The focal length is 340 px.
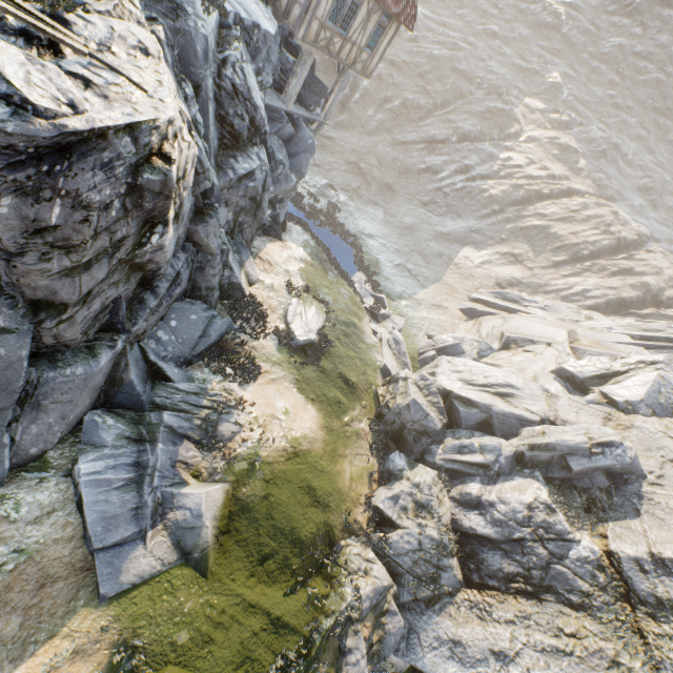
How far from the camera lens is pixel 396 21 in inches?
705

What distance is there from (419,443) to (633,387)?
11.6 m

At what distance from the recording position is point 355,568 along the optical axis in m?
10.8

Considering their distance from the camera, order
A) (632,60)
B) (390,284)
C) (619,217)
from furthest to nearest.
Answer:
(632,60) → (619,217) → (390,284)

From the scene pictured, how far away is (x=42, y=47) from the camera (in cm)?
441

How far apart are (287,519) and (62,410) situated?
6525mm

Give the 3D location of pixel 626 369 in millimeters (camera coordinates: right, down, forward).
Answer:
(15685, 1793, 18219)

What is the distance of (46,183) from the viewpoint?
13.4ft

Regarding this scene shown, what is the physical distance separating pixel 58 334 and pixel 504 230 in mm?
40108

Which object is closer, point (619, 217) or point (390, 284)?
point (390, 284)

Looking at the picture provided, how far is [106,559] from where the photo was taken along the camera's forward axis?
7145mm

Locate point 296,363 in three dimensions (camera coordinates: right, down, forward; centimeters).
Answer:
(-177, 117, 1474)

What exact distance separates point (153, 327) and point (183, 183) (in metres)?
4.37

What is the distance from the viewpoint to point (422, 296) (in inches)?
1097

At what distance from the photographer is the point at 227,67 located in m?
10.6

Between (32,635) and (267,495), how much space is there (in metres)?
5.23

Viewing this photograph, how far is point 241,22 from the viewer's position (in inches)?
450

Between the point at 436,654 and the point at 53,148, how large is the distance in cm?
1534

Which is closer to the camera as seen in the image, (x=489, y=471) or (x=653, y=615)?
(x=653, y=615)

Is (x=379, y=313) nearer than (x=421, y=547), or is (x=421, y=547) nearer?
(x=421, y=547)

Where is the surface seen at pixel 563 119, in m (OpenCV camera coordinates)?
(35.54, -34.06, 52.78)

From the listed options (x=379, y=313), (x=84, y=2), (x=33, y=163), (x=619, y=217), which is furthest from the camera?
(x=619, y=217)

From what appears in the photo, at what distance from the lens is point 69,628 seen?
6.39 metres
